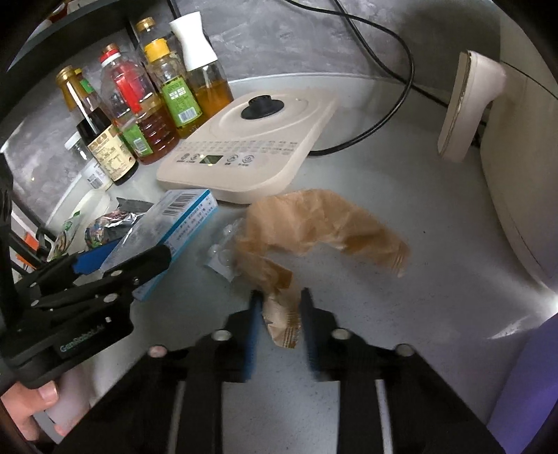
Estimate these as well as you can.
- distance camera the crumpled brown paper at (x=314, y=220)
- Looks like 12.9 cm.
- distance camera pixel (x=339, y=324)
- Looks like 11.7 cm.
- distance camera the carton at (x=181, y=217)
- Looks like 14.6 cm.
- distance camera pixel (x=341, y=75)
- Looks like 22.9 cm.
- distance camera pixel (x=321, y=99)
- Looks like 22.7 cm.
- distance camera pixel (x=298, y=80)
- Looks like 25.9 cm.
